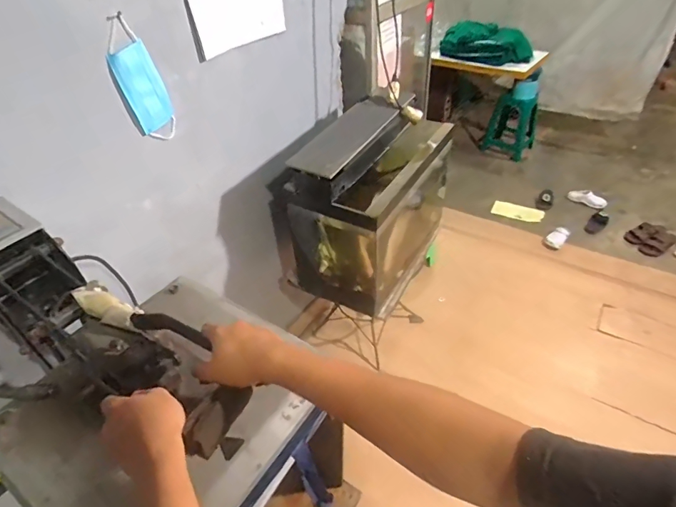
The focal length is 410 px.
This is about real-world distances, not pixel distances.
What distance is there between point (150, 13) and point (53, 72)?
0.240 metres

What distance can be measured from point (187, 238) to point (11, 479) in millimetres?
650

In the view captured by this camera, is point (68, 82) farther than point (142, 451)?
Yes

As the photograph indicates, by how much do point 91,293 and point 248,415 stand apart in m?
0.296

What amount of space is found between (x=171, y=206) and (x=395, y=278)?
75.2 centimetres

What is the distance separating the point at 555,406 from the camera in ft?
5.657

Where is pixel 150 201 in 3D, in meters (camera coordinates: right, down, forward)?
(-0.451, -0.125, 1.008)

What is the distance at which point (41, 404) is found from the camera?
601 mm

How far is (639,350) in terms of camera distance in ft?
6.344

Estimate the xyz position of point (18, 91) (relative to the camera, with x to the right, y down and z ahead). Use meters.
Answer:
(-0.566, -0.288, 0.752)

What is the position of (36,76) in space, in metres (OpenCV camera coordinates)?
(-0.545, -0.319, 0.763)

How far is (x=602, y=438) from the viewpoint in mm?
1622

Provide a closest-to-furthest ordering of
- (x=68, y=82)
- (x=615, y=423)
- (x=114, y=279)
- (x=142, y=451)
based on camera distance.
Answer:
(x=142, y=451) < (x=68, y=82) < (x=114, y=279) < (x=615, y=423)

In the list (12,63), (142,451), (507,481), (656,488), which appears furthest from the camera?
(12,63)

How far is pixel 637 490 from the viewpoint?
28.5 centimetres

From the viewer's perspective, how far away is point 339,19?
1421 millimetres

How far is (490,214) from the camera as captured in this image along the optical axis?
2.783 metres

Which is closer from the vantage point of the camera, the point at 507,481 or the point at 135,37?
the point at 507,481

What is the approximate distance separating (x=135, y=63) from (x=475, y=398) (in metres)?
1.787

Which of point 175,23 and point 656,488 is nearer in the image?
point 656,488

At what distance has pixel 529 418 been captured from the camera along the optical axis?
174.1cm

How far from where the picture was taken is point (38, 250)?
681 mm

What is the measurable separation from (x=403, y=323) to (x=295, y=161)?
1.115 meters
